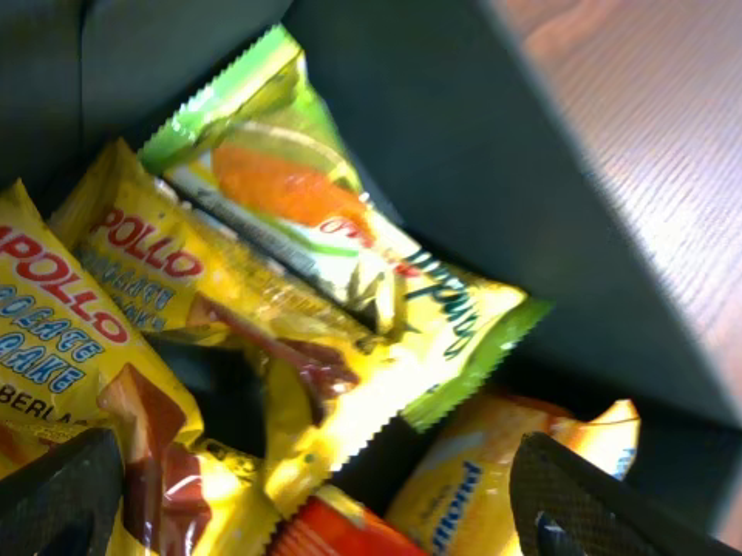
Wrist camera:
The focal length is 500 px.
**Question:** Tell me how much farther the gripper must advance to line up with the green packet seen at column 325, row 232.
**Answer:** 6.0 cm.

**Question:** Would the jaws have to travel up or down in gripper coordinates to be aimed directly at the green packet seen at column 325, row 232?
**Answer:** Up.

